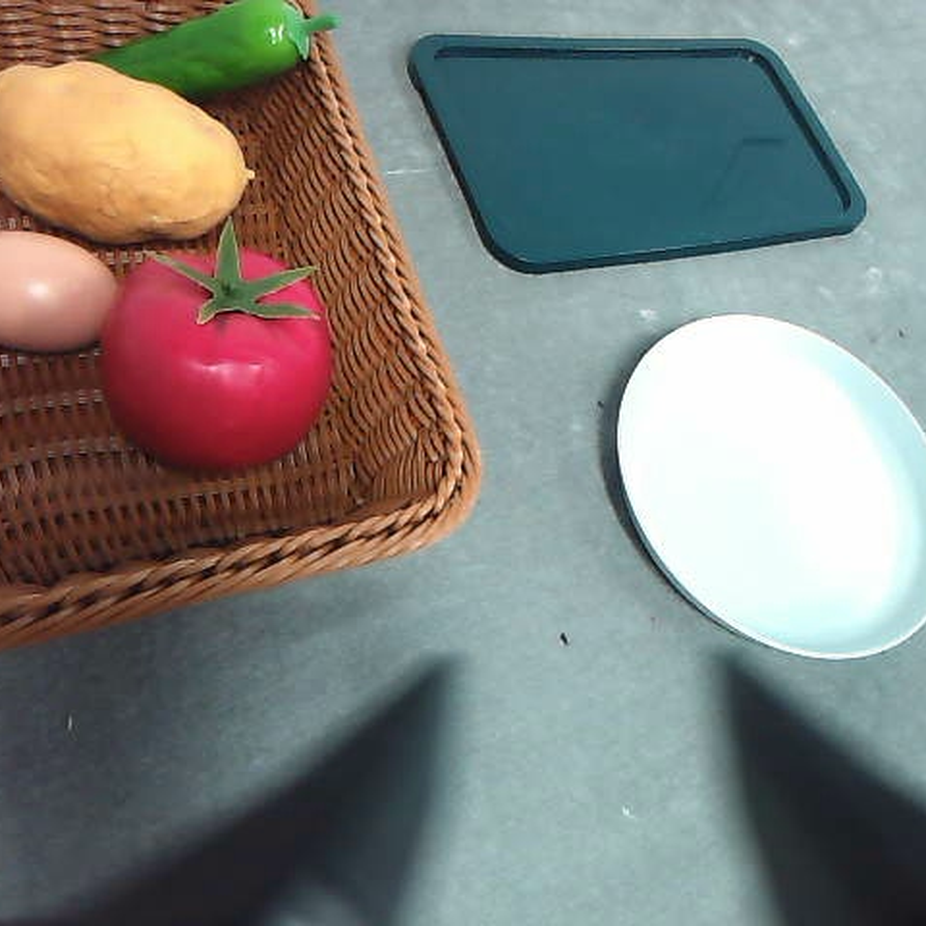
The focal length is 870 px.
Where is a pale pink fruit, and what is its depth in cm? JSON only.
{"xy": [27, 292], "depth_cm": 31.2}
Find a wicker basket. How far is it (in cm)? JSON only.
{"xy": [390, 415], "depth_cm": 34.7}
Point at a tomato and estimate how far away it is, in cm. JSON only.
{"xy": [217, 361], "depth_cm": 28.7}
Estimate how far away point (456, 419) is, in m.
0.327
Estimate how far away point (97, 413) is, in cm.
33.8
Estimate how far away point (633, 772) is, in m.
0.356
